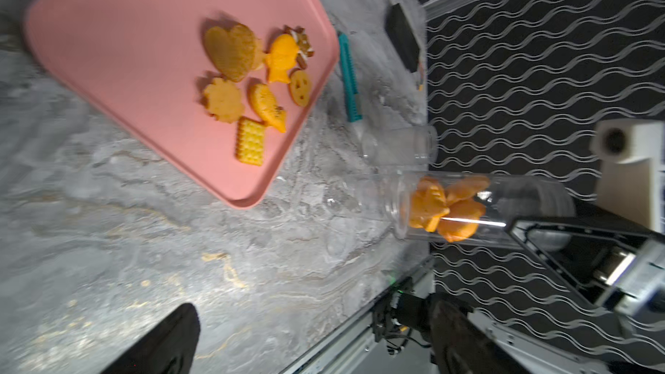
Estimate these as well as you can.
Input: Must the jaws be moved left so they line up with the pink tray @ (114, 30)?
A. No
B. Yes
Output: B
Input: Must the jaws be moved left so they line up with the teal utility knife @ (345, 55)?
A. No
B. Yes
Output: A
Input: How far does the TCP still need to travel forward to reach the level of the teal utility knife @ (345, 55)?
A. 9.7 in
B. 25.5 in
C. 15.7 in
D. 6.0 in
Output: C
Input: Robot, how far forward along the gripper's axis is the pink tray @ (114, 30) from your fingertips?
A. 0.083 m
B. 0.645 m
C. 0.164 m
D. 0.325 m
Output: C
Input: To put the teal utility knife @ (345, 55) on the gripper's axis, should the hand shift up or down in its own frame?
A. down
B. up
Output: B
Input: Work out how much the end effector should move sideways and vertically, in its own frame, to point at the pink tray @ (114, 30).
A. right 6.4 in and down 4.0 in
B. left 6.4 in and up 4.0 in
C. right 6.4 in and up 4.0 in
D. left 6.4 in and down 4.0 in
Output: B
